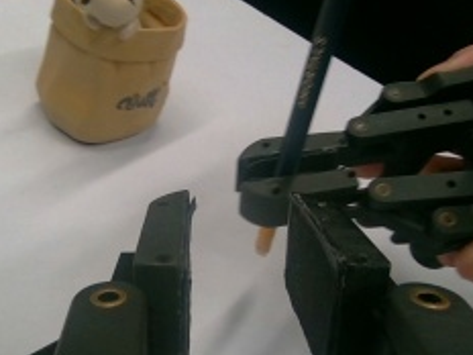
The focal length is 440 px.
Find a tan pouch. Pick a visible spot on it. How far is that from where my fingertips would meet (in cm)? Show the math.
Where the fingertips would meet: at (234, 232), depth ~ 11.2 cm
Tan pouch: at (104, 80), depth ~ 25.0 cm
Ahead = object depth - fingertip depth = 25.0 - 11.2 = 13.8 cm
Right of the fingertips ~ -6.1 cm
Down from the fingertips ~ -8.3 cm
Straight-line distance = sqrt(ahead**2 + right**2 + down**2) = sqrt(13.8**2 + (-6.1)**2 + (-8.3)**2) = 17.2 cm
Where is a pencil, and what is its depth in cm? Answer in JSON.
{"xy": [310, 80], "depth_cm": 14.5}
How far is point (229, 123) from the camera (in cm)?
34.7
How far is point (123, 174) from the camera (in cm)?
27.4
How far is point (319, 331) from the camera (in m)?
0.08
